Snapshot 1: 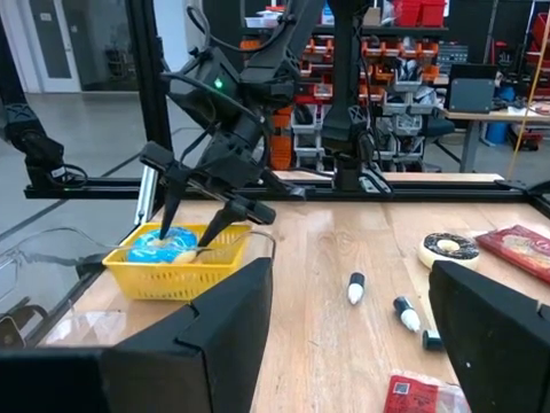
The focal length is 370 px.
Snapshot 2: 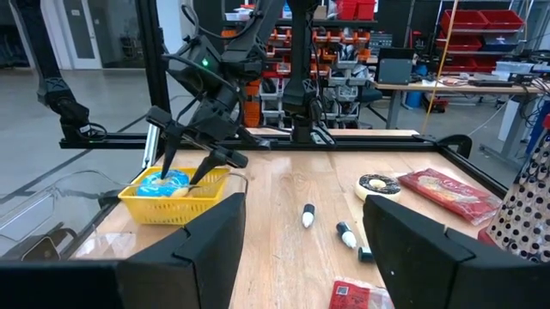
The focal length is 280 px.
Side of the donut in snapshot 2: right.
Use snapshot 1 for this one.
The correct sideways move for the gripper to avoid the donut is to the left.
